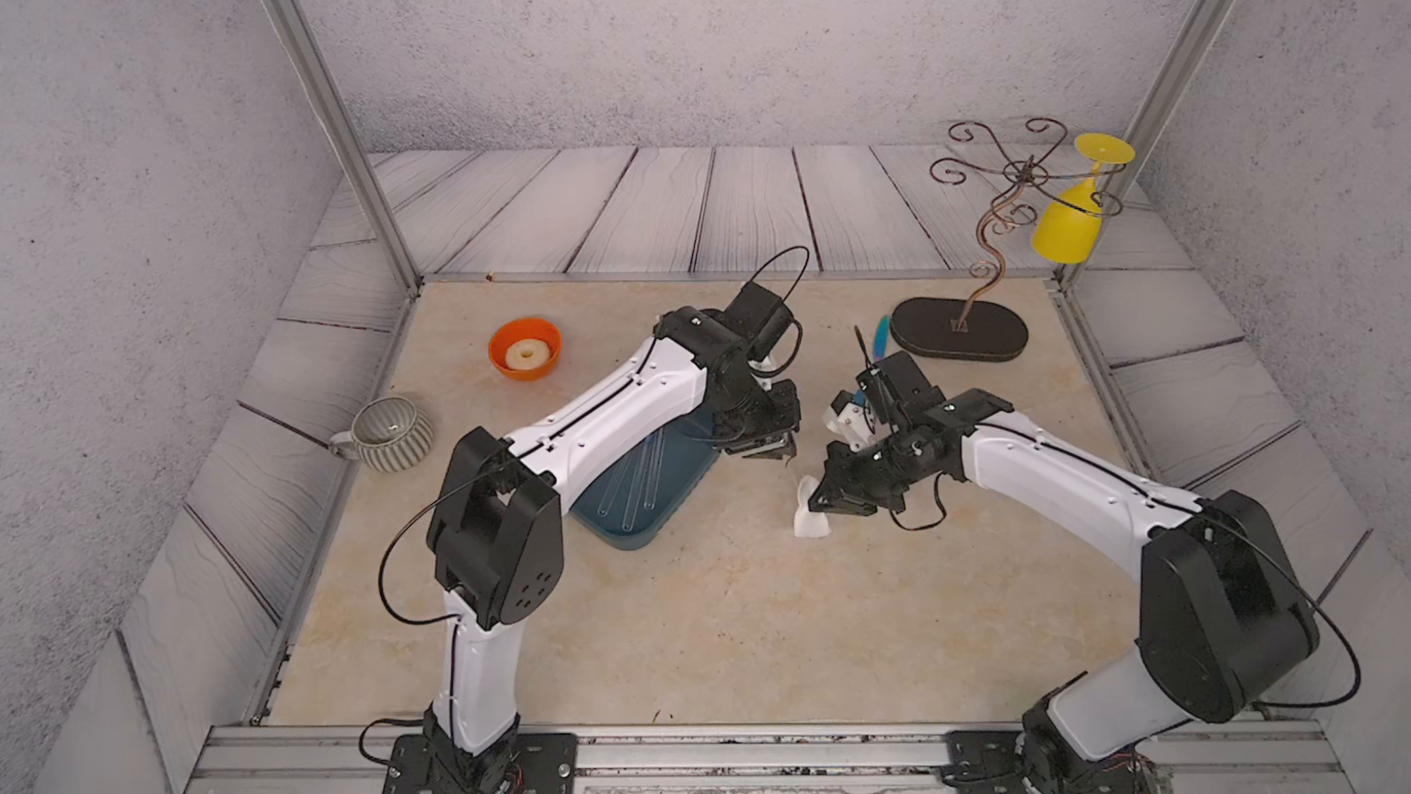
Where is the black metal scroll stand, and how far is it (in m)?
(976, 330), 1.129 m
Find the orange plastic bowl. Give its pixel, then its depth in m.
(524, 348), 1.086 m
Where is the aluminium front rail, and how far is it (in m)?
(764, 775), 0.756 m
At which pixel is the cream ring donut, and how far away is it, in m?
(522, 354), 1.077 m
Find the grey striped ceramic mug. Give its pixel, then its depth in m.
(375, 437), 1.008 m
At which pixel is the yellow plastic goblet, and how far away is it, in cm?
(1068, 229), 98.8 cm
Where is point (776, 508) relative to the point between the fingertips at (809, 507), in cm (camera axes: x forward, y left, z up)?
10.5, 2.9, -3.0
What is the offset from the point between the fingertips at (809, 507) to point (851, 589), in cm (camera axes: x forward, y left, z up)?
3.4, -5.9, -11.4
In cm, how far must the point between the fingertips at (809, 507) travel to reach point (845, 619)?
14.8
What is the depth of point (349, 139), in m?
1.032
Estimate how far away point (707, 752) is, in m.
0.761
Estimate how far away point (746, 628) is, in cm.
85.0
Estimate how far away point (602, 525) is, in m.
0.916
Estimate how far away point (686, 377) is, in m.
0.593
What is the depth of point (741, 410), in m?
0.721
